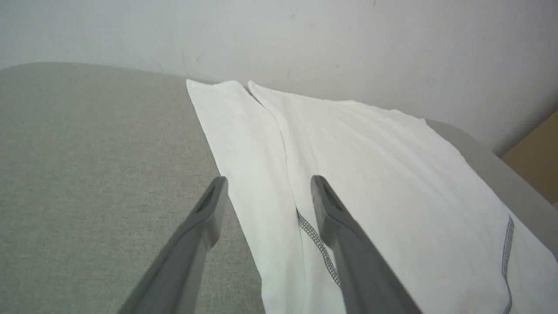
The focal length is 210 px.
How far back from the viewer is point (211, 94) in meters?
0.37

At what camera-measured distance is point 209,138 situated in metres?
0.27

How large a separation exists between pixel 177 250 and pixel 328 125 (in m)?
0.30

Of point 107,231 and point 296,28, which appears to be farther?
point 296,28

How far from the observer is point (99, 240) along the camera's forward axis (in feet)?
0.54

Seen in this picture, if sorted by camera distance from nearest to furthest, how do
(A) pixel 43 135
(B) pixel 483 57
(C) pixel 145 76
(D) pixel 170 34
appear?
(A) pixel 43 135 < (C) pixel 145 76 < (D) pixel 170 34 < (B) pixel 483 57

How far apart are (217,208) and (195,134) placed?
21.0cm

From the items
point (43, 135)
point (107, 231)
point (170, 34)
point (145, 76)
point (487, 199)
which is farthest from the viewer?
point (170, 34)

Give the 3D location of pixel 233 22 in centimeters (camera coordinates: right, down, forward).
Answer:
(-9.7, -28.7, 47.4)

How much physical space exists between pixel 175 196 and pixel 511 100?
114.1 cm

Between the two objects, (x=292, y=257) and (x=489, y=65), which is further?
(x=489, y=65)

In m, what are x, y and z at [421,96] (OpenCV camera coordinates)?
(0.472, -0.178, 0.693)

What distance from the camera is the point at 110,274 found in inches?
6.06

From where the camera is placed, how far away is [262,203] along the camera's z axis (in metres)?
0.22

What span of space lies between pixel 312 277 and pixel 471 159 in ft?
1.30

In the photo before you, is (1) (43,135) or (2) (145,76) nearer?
(1) (43,135)

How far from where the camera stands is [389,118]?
1.369 feet

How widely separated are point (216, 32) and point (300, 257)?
493 mm

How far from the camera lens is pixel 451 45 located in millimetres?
581

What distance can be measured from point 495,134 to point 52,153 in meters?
1.35

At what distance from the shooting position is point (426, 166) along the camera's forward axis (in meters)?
0.32

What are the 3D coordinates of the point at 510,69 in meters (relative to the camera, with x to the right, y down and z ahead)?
(0.768, -0.269, 0.663)

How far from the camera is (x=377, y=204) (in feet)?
0.83
